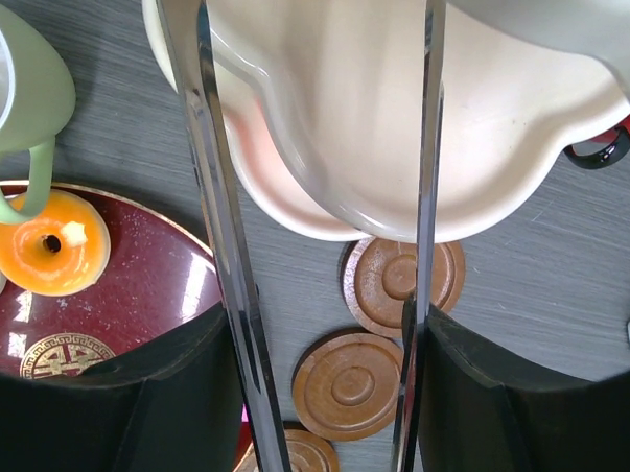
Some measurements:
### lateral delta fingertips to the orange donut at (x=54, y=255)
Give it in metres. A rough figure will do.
0.18 left

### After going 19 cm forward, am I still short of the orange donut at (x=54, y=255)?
no

